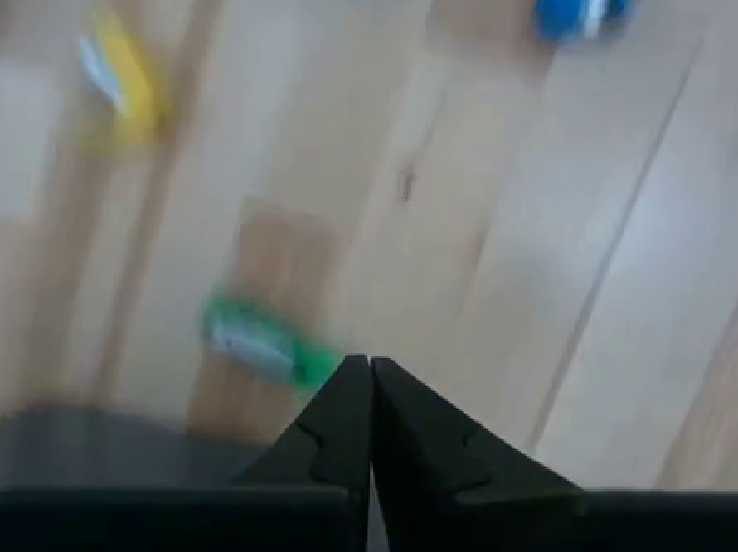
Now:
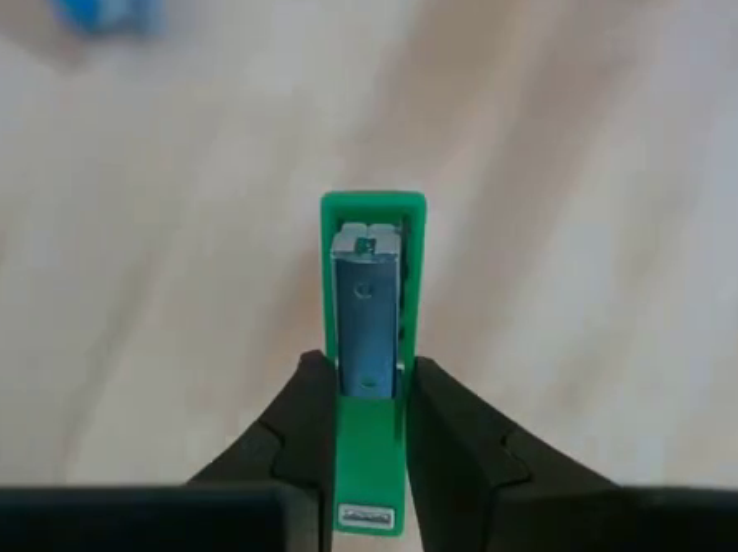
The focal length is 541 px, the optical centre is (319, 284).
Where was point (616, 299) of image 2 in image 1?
out of view
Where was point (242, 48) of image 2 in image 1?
[711, 26]
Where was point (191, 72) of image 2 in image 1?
[657, 59]
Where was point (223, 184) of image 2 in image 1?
[693, 164]
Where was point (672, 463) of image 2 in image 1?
out of view
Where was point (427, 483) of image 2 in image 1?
on the gripper
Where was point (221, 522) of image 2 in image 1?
on the gripper
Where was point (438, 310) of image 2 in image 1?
out of view
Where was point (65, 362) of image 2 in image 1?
[541, 345]
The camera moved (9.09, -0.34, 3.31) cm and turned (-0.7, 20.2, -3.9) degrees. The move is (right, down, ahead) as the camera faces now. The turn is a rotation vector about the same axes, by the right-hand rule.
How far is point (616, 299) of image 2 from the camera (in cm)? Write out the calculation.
Same point in image 1: out of view, so can't triangulate
Estimated depth ≈ 21.0 cm
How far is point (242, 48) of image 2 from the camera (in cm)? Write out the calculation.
Same point in image 1: (711, 26)
Lens distortion: small
Corrected for the turn = (711, 26) rotated by (0.7, -20.2, 3.9) degrees = (486, 78)
Shift in x = 486 - 242 = 244 px
Pixels from centre = 486 - 319 = 167 px
Depth = (focal length · move right - pixels from centre · move ahead) / shift = (541 · 9.09 - 167 · 3.31) / 244 = (4917.69 - 552.77) / 244 = 4364.92 / 244 = 17.9 cm
